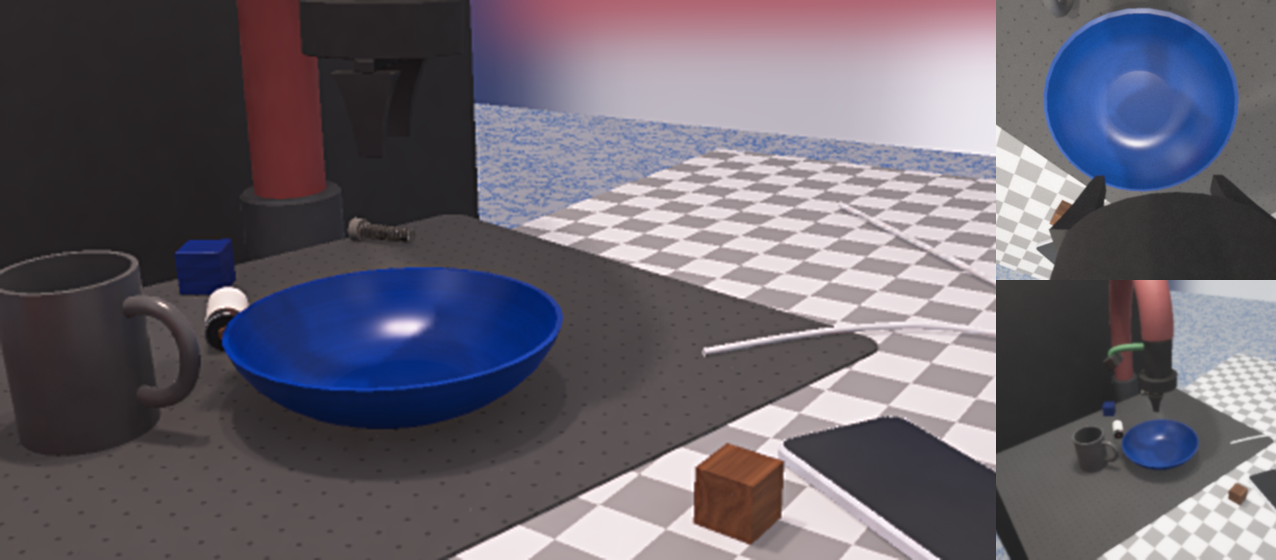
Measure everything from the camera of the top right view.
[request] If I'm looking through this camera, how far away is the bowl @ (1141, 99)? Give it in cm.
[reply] 23.6 centimetres
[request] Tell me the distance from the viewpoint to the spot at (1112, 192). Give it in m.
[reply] 0.311 metres
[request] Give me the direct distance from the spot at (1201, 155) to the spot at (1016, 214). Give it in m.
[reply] 0.311 metres
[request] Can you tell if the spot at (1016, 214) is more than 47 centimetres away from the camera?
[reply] no
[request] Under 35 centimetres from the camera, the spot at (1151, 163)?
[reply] yes
